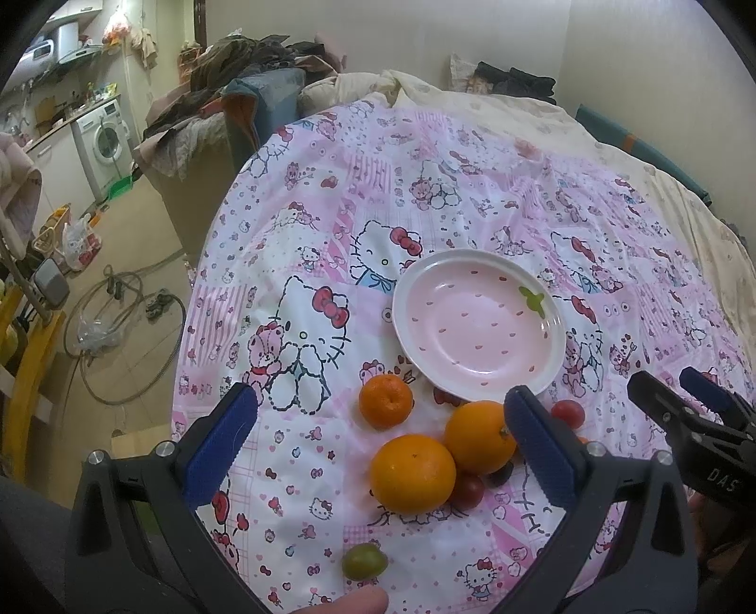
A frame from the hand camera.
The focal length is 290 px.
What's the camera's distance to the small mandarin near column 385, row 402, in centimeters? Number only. 21.9
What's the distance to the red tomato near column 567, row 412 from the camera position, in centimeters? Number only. 22.1
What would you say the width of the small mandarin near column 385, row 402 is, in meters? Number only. 0.045
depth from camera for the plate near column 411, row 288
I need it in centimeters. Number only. 32.0
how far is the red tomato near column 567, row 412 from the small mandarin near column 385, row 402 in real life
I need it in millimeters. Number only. 176
